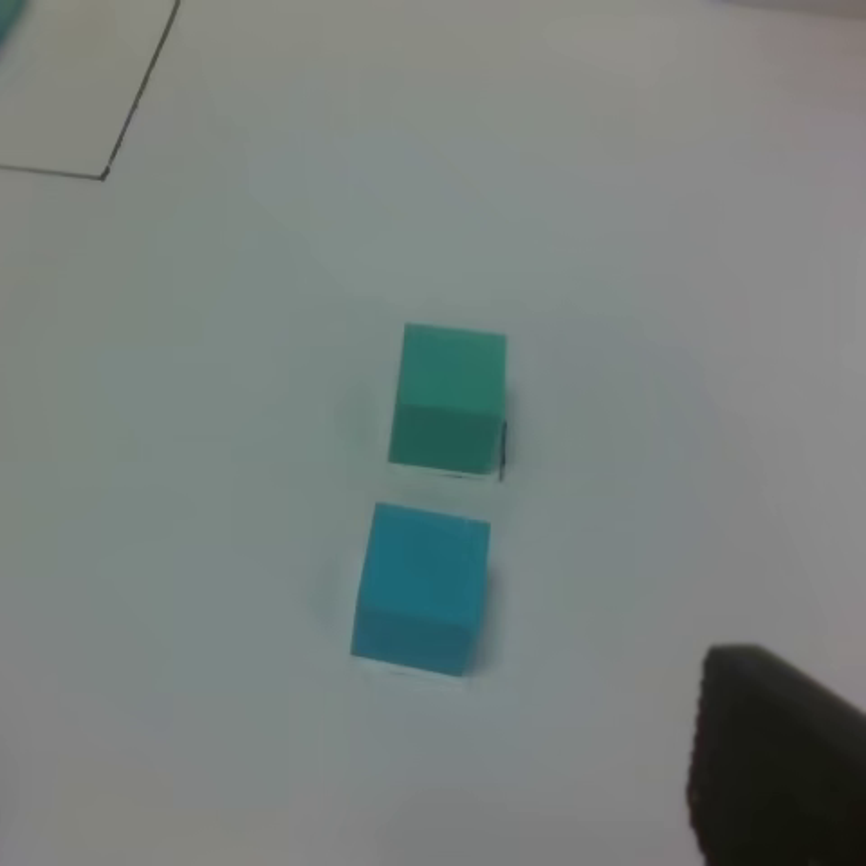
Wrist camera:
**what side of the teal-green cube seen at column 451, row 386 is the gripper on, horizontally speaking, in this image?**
Left

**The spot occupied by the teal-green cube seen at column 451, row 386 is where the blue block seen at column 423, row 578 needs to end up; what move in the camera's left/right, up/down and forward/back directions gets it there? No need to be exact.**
2 cm right, 7 cm up, 5 cm forward

